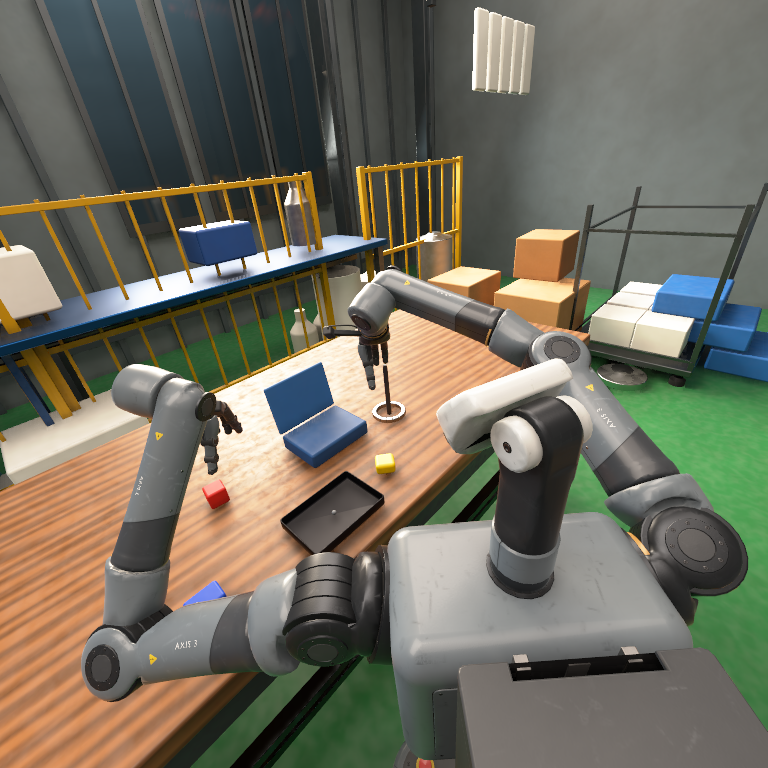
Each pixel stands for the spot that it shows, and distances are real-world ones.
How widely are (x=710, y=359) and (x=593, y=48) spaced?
346.2 cm

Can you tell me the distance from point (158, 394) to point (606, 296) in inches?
201.66

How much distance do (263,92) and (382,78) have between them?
1.985m

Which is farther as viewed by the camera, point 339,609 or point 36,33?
point 36,33

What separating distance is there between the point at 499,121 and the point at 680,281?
319.6 centimetres

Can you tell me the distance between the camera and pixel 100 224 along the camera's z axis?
344.6 cm

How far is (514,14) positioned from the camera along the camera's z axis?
166.84 inches

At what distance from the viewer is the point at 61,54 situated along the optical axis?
2.918 m

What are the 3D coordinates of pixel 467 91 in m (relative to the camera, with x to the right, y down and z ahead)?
(1.088, -3.810, 4.911)

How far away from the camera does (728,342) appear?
9.050 ft

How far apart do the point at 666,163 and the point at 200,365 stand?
5216mm

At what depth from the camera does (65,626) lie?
2.504 feet

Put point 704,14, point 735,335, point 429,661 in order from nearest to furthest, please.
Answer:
point 429,661 < point 735,335 < point 704,14

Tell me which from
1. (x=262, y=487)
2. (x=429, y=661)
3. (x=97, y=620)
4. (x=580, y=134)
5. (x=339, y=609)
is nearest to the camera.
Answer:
(x=429, y=661)

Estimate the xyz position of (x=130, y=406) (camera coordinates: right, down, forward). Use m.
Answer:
(-0.354, 0.031, 0.526)

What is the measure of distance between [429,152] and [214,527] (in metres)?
5.218

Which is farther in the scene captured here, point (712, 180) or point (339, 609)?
point (712, 180)

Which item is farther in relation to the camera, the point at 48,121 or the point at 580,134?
the point at 580,134

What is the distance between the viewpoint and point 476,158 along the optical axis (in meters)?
5.192

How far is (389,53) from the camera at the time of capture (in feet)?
16.521

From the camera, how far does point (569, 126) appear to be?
4323 millimetres

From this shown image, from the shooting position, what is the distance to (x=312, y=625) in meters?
0.407

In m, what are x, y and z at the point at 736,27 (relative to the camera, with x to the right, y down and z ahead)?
(3.020, -3.055, 3.230)
